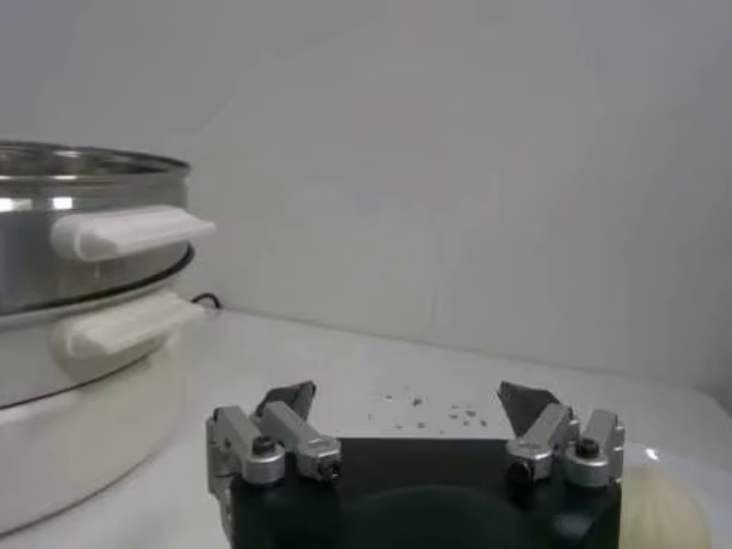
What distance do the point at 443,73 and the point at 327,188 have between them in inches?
7.59

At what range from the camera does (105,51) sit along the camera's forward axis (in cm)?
66.8

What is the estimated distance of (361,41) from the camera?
0.56 m

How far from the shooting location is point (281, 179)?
631 mm

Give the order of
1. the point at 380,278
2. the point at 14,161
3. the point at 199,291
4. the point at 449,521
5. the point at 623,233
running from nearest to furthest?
the point at 449,521, the point at 14,161, the point at 623,233, the point at 380,278, the point at 199,291

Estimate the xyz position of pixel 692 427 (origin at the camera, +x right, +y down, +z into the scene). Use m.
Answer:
(0.347, 0.162, 0.500)

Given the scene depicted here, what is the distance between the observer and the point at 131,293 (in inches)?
12.45

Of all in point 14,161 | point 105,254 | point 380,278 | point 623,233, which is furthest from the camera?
point 380,278

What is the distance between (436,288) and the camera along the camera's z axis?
609 mm

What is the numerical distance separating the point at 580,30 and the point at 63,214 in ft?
1.62

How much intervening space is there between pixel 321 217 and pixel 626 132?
0.36 metres

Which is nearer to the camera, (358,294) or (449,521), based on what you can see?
(449,521)

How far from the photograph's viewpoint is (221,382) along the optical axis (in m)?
0.51

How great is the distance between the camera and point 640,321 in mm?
552

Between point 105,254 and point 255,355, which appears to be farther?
point 255,355

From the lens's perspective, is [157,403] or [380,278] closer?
[157,403]

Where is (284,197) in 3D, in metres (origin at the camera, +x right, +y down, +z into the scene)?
(-0.105, -0.099, 0.634)

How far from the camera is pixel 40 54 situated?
696mm

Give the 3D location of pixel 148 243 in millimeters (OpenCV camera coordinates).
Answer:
(-124, -17, 284)

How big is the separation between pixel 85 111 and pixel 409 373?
57.5cm

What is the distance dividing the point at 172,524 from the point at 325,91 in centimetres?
47.4

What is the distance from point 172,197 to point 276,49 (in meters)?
0.33

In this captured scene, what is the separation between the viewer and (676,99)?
0.48 m
